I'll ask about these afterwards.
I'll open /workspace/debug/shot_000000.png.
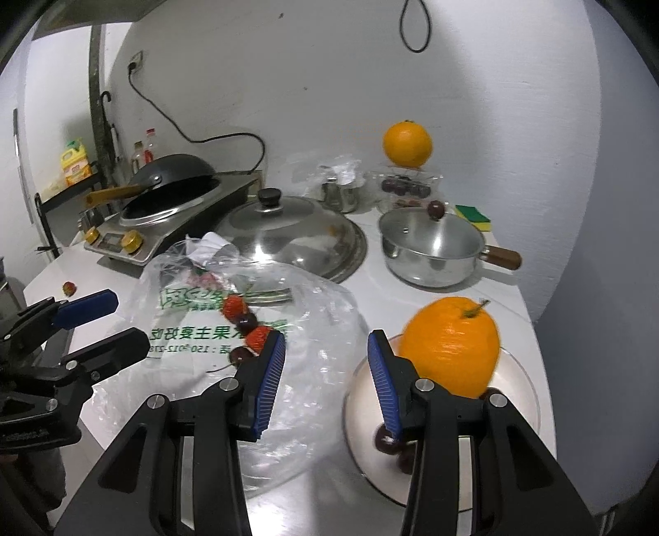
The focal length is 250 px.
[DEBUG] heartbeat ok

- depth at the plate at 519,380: 177 millimetres
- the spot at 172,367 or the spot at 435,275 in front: The spot at 172,367
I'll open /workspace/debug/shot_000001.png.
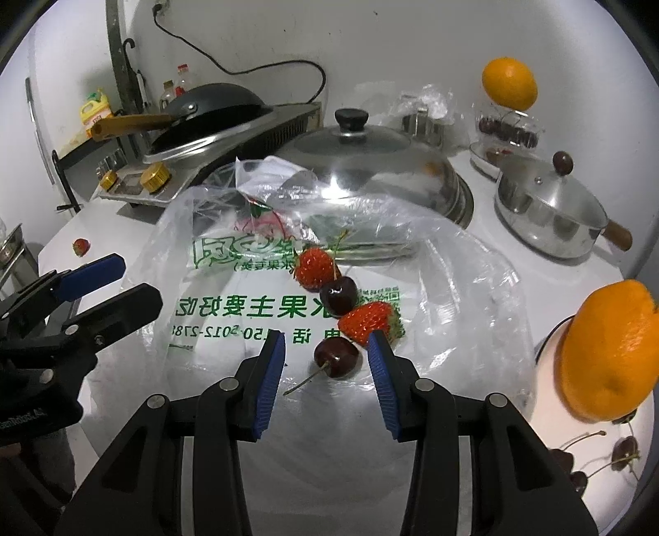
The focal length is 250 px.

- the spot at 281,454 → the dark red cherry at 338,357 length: 71 millimetres
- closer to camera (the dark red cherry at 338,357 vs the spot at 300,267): The dark red cherry at 338,357
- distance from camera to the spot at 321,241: 209 millimetres
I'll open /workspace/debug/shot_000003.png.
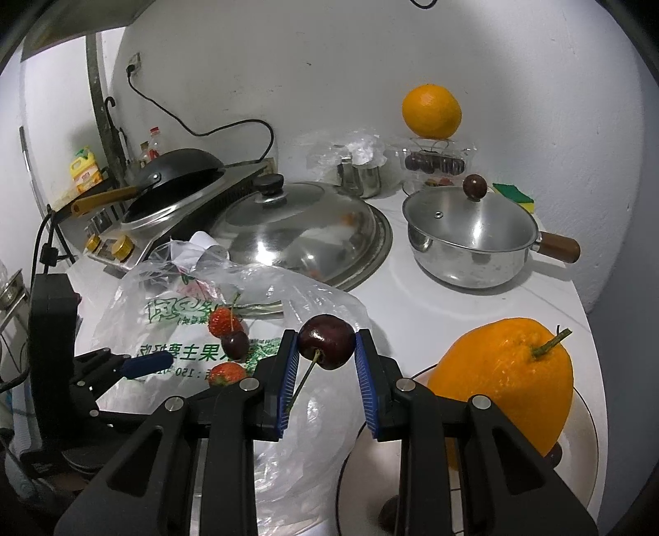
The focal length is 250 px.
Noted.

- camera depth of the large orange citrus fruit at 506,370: 83 millimetres
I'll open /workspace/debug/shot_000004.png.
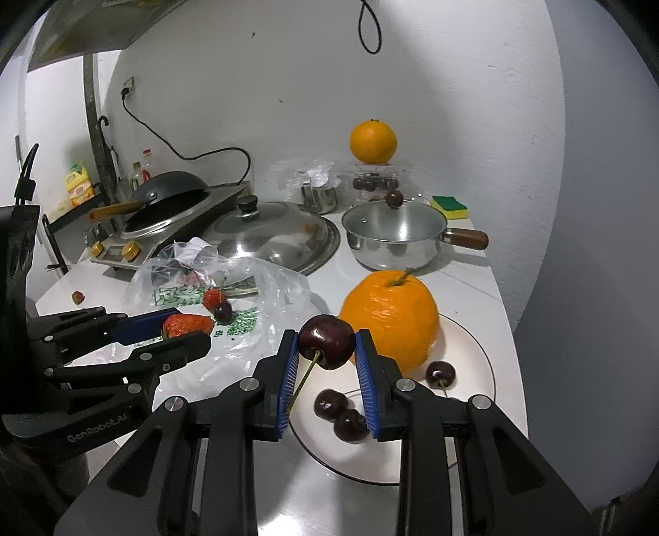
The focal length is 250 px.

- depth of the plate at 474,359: 199 millimetres
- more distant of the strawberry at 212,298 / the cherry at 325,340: The strawberry
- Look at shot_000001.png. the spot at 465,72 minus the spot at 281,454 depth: 209 millimetres
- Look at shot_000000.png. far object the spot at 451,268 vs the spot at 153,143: The spot at 153,143
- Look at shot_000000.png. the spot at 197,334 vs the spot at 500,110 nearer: The spot at 197,334
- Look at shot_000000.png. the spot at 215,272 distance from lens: 318 millimetres
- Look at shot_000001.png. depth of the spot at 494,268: 135 millimetres
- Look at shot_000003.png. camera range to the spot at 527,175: 381 millimetres
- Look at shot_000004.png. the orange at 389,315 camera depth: 181 millimetres
